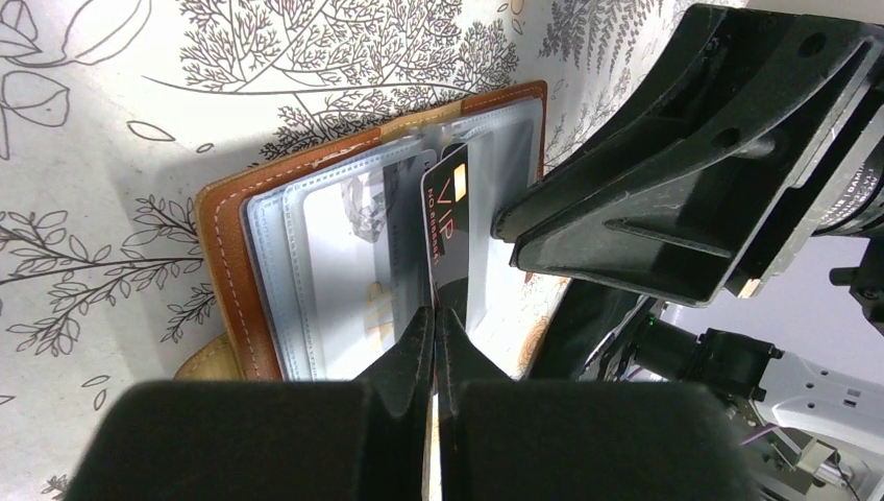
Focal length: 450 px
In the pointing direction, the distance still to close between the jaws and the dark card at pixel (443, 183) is 0.034 m.
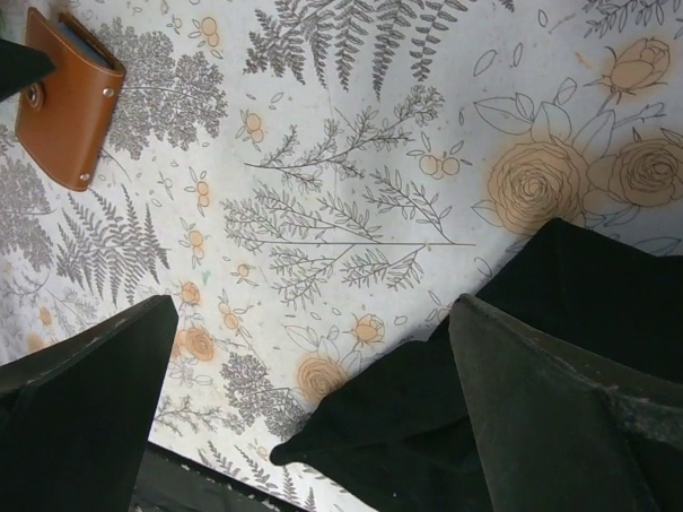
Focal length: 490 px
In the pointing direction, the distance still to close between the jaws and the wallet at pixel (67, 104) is 0.203 m.
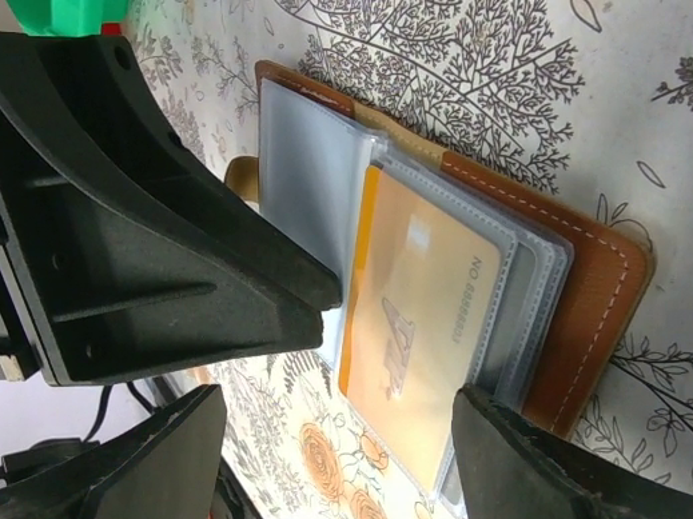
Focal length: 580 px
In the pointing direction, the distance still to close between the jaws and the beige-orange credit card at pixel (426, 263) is 0.031 m.
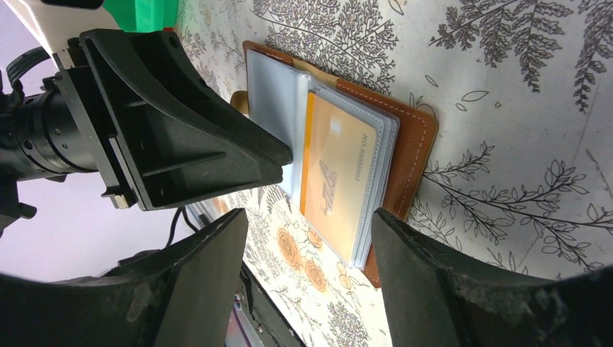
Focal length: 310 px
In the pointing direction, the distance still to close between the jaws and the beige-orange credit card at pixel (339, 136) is 0.035 m.
